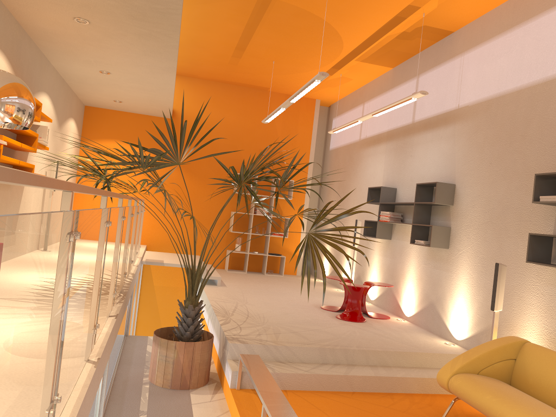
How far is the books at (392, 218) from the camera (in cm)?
704.6
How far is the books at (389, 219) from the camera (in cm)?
704.5
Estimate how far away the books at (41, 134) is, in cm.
577.6
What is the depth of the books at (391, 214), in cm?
704.6
